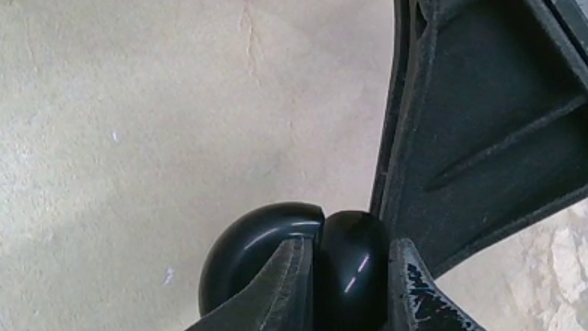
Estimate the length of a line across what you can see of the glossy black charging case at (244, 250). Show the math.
Real size ≈ 3.5 cm
Endpoints: (200, 281), (312, 205)
Apparent size = √((312 − 200)² + (281 − 205)²) = 135 px
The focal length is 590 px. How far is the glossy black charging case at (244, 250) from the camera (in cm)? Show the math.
Distance from the camera = focal length × real size / apparent size = 590 × 3.5 / 135 = 15.3 cm
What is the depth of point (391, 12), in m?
0.339
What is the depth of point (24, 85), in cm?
21.8
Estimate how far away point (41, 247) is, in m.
0.202
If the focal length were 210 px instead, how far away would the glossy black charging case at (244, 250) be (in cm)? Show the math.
Distance from the camera = focal length × real size / apparent size = 210 × 3.5 / 135 = 5.4 cm
